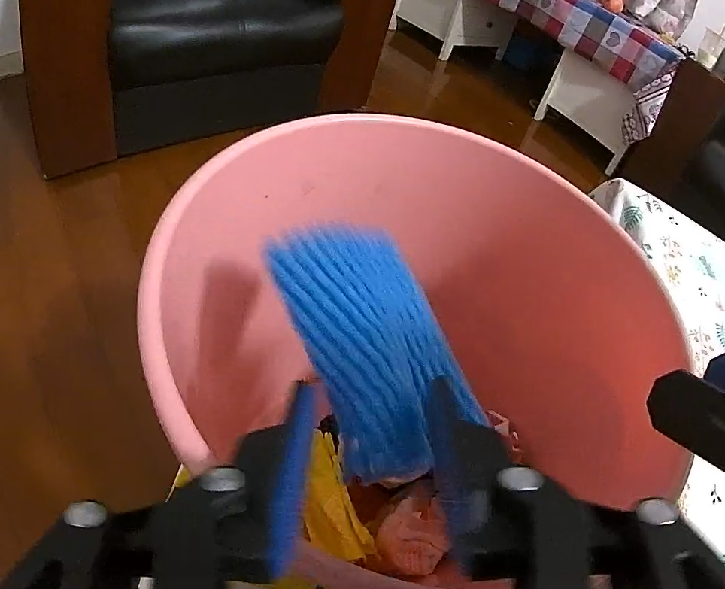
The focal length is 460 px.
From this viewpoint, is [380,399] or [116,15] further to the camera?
[116,15]

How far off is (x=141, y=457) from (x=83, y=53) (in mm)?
725

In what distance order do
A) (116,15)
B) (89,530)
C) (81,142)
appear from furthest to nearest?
1. (81,142)
2. (116,15)
3. (89,530)

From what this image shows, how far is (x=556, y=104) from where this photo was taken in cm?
153.0

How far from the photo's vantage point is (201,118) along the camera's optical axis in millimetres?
972

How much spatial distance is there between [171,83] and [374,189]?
82.6 centimetres

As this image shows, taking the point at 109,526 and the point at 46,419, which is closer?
the point at 109,526

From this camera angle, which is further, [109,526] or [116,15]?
[116,15]

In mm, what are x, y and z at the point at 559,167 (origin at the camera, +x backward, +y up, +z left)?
(-1405, 418, -655)

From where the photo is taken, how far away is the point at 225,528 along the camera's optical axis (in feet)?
0.230

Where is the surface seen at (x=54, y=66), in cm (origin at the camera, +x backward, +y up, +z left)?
(-65.7, 42.3, 58.9)

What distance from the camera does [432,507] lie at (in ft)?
0.801

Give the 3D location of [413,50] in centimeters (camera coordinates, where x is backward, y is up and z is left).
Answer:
(-181.7, 106.0, -21.9)

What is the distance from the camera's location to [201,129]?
3.275 feet

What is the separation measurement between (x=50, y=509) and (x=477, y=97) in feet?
5.841

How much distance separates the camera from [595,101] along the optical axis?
4.589 feet

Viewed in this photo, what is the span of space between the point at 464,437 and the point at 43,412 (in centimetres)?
69.8

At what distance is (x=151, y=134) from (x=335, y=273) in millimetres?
968

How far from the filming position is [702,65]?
98.0 cm

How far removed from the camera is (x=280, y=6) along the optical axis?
89.3 cm

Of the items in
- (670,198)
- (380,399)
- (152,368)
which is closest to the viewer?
(152,368)

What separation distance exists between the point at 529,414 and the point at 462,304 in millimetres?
83

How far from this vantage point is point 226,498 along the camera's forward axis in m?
0.074
